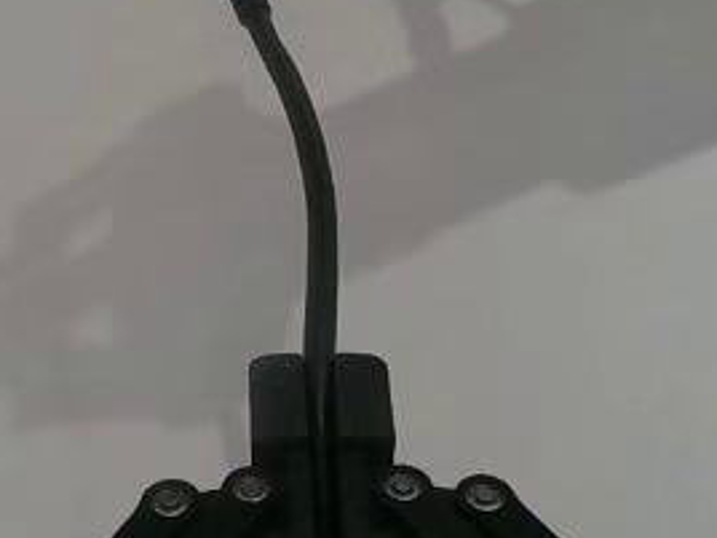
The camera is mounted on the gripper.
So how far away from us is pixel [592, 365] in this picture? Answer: 25.8 centimeters.
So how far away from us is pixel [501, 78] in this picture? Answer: 31.3 centimeters.
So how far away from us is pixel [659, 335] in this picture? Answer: 26.0 centimeters.
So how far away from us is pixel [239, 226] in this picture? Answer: 30.5 centimeters.
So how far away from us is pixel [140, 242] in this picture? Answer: 30.9 centimeters.
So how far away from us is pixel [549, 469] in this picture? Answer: 24.3 centimeters.
